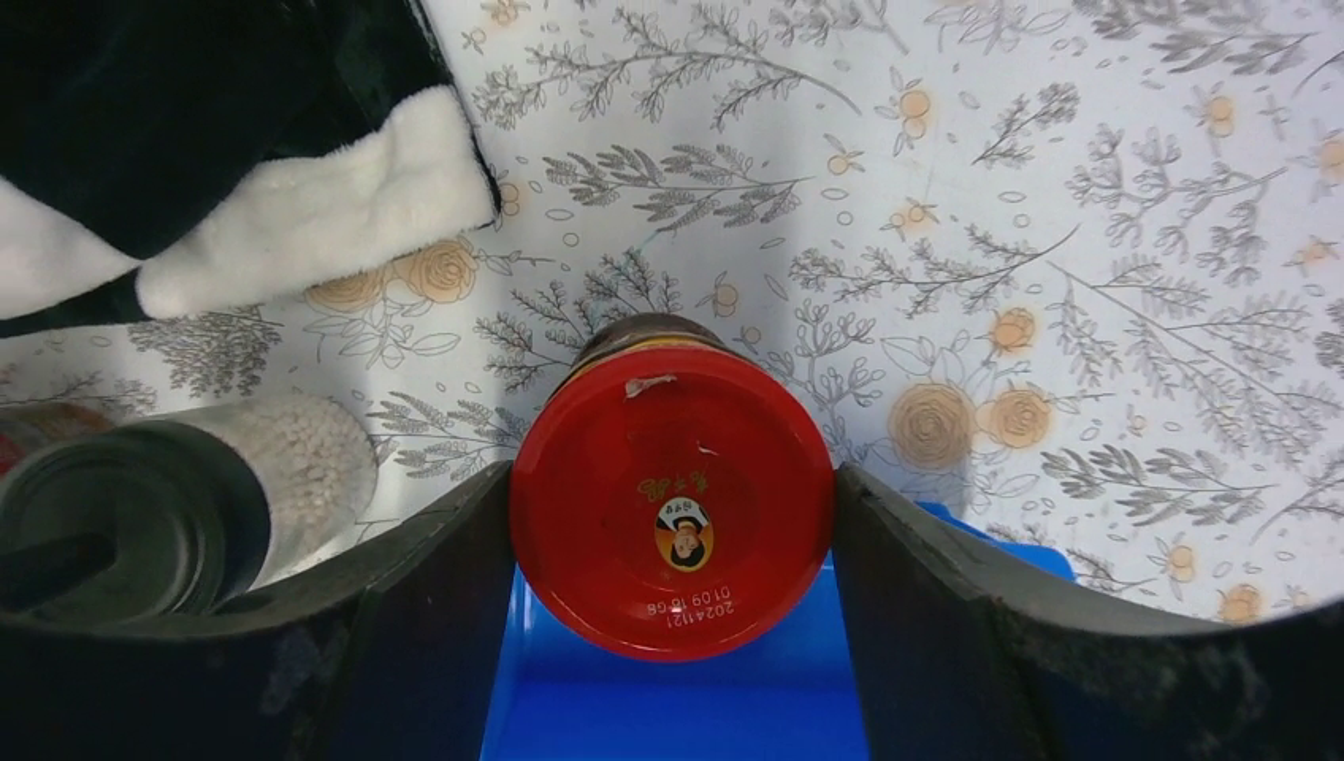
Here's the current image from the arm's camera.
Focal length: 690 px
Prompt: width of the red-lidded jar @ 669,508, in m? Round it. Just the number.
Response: 0.06

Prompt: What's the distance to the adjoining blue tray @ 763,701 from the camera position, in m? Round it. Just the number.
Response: 0.30

